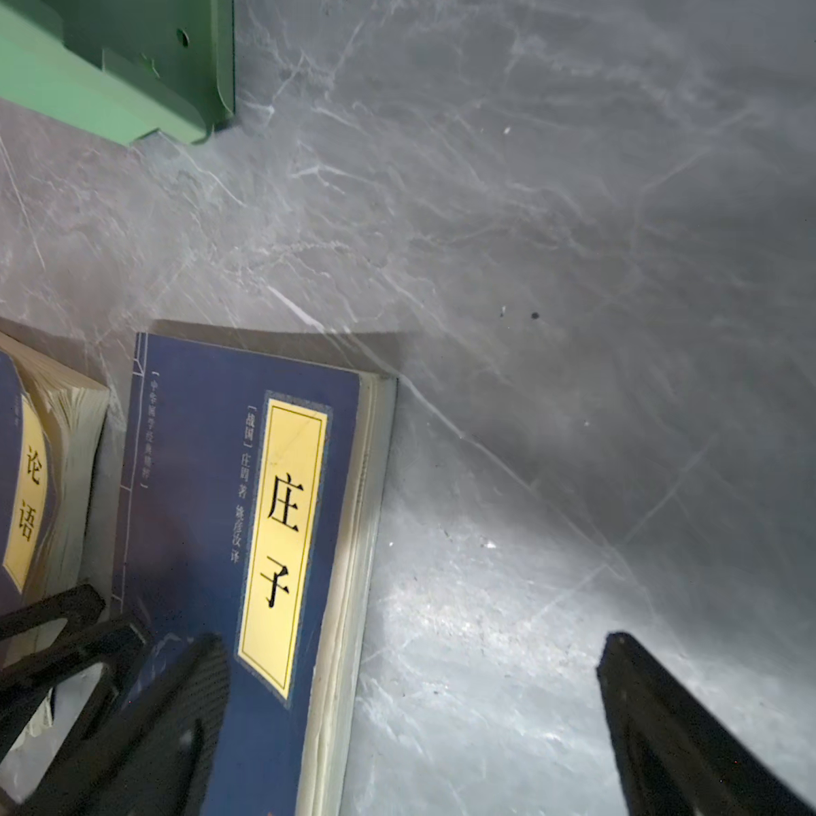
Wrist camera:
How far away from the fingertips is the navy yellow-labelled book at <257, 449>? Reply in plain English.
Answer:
About 10.4 cm from the navy yellow-labelled book at <257, 449>.
